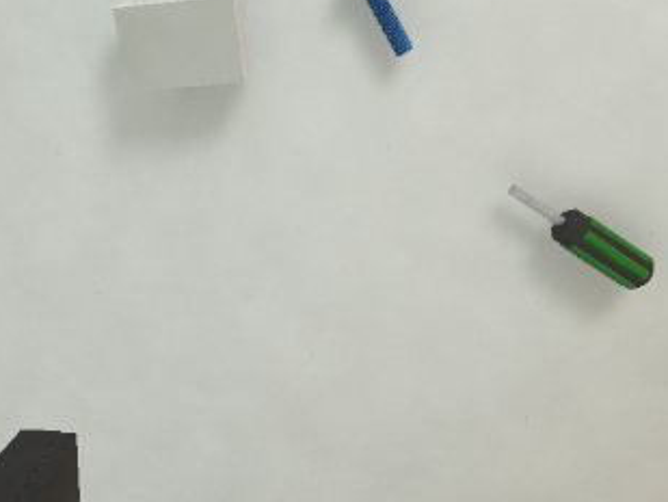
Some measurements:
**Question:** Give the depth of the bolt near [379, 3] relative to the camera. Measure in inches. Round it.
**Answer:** About 13 inches from the camera.

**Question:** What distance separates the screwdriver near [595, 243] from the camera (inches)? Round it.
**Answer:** It's roughly 15 inches from the lens.

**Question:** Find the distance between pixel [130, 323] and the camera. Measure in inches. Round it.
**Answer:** It's about 18 inches away.

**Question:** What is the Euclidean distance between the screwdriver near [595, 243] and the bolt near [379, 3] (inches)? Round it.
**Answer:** Around 7 inches.

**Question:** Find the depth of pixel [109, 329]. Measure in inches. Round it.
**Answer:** Close to 19 inches.

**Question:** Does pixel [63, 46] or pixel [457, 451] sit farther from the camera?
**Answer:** Pixel [457, 451] sits farther back.

